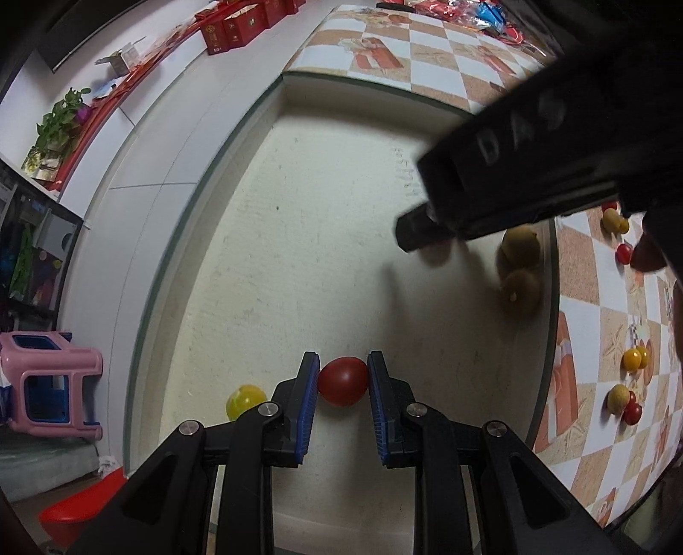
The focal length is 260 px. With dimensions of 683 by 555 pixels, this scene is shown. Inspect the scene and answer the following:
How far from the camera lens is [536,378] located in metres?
0.113

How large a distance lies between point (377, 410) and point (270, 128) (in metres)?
0.196

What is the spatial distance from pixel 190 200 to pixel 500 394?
0.687 ft

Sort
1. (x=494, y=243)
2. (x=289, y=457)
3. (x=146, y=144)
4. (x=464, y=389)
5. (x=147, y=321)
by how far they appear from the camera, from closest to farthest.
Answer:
(x=289, y=457), (x=147, y=321), (x=464, y=389), (x=494, y=243), (x=146, y=144)

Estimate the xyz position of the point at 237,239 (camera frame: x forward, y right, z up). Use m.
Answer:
(0.146, -0.064, 0.031)

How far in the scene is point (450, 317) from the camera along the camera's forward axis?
14.0 centimetres

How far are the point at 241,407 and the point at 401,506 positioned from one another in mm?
110

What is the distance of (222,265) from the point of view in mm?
142

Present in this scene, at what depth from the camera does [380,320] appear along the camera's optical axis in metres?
0.138

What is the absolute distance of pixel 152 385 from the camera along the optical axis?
0.365 feet

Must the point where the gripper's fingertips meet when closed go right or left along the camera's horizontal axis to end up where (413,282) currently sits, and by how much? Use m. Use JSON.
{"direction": "right", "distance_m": 0.039}

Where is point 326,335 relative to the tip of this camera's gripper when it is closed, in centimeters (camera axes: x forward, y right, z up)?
(0.5, -0.9, 1.2)

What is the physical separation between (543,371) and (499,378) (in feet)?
0.100

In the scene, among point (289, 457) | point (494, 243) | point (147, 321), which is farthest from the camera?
point (494, 243)

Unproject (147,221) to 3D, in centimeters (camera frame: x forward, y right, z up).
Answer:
(78.2, -75.5, 27.0)

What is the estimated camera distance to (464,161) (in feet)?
0.153

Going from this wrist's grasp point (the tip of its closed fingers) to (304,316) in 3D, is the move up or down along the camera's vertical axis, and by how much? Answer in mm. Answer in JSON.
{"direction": "up", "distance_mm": 22}

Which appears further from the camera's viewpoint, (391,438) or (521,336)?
(521,336)

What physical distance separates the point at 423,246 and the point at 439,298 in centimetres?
3.7

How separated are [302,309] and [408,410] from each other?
0.262 ft

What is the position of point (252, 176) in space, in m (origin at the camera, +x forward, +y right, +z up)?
(0.156, -0.061, 0.077)

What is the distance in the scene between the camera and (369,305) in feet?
0.459

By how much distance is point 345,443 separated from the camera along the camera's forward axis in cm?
12.3

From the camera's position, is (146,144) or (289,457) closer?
(289,457)

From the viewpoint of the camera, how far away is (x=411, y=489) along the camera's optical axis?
0.118m

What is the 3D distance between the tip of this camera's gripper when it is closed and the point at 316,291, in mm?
39
